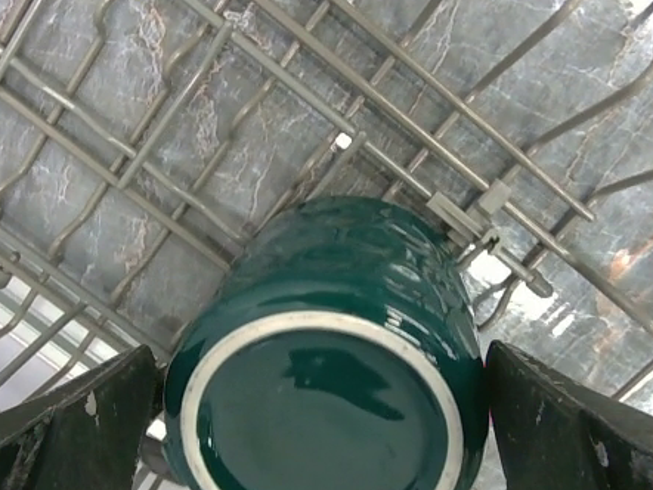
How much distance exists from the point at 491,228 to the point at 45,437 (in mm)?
168

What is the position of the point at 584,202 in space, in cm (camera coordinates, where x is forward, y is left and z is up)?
(21.1, -9.4, 1.5)

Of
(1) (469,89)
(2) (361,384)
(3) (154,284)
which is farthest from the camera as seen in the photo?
(3) (154,284)

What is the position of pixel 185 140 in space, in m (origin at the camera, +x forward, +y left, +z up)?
(0.219, 0.053, 0.039)

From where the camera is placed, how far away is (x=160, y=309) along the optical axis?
0.771ft

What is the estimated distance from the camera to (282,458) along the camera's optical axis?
13.6 centimetres

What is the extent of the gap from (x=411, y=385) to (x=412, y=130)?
11.0 centimetres

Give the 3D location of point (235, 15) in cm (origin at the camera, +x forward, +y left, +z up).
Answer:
(20.7, 3.2, 8.0)

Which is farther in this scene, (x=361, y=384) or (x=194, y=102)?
(x=194, y=102)

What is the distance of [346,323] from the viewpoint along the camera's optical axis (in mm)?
124

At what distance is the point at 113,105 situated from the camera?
0.22 metres

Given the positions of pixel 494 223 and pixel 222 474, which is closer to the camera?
pixel 222 474

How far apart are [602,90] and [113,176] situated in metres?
0.18

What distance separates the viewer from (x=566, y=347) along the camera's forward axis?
0.22m

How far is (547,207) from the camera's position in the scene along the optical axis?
0.21 meters

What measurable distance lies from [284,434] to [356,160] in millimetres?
112

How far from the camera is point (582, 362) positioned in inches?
8.84

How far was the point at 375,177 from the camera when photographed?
21.5 centimetres

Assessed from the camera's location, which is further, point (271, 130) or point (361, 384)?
point (271, 130)

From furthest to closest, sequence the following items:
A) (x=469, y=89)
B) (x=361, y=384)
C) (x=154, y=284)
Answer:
(x=154, y=284) → (x=469, y=89) → (x=361, y=384)

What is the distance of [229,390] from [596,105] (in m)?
0.16

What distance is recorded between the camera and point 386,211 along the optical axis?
19.4cm

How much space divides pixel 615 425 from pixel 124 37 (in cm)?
19.9
